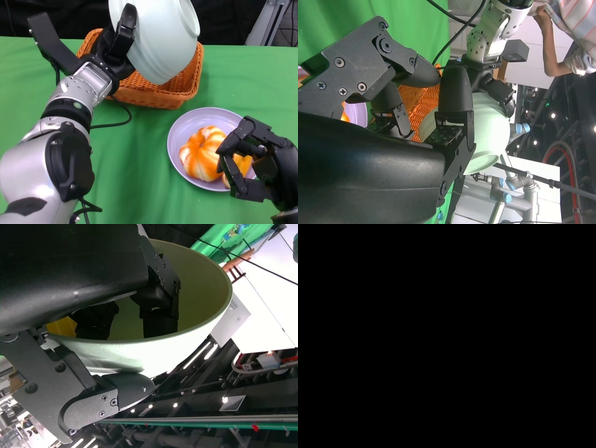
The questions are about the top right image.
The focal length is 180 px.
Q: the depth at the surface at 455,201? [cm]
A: About 129.6 centimetres.
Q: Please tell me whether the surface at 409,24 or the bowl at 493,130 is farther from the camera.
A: The surface at 409,24.
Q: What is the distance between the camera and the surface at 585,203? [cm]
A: About 364.5 centimetres.
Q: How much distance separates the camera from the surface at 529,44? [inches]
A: About 96.9 inches.
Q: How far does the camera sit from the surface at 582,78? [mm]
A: About 4540 millimetres.
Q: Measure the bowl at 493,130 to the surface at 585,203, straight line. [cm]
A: About 463.8 centimetres.
